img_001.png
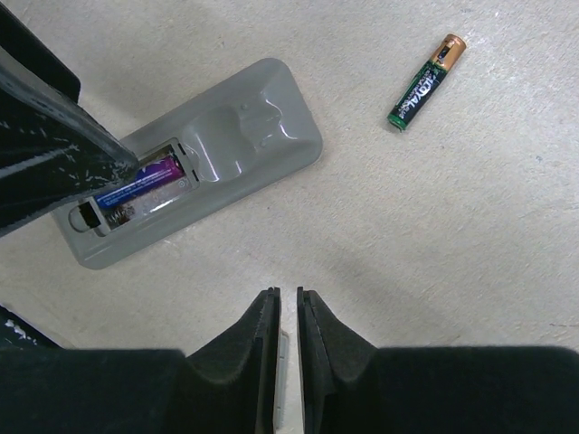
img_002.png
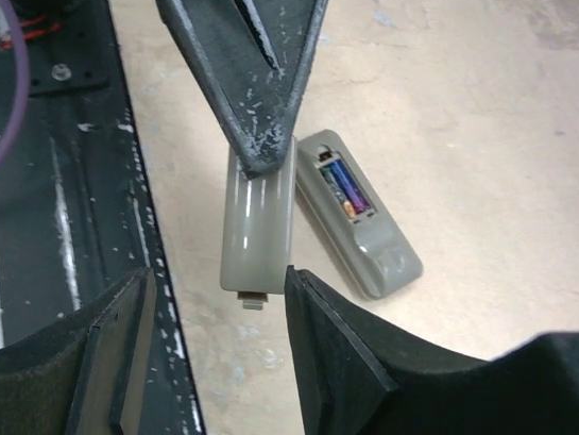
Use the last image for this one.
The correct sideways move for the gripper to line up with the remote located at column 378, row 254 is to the right.
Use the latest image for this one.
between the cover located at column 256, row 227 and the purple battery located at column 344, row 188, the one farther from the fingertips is the purple battery.
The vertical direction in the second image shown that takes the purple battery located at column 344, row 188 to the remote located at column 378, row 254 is down.
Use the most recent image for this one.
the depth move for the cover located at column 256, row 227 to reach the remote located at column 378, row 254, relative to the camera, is farther
